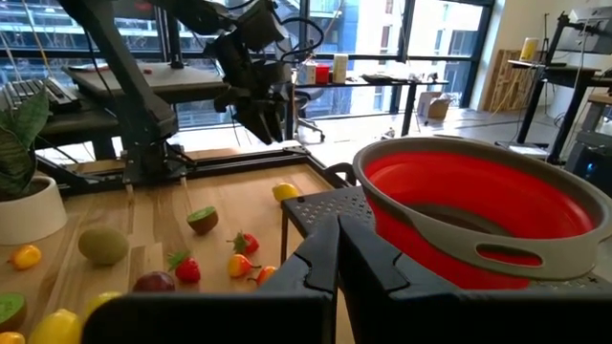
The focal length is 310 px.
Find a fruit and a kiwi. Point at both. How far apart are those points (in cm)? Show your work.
Fruit: pixel (184, 264), depth ≈ 42.3 cm
Kiwi: pixel (102, 242), depth ≈ 43.8 cm
Offset across the image ≈ 12.5 cm
Depth offset = 43.8 − 42.3 = 1.5 cm
Total distance = √(offset across the image² + depth offset²) = √(12.5² + 1.5²) = 12.6 cm
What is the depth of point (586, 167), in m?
2.25
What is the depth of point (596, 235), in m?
0.19
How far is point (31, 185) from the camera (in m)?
0.50
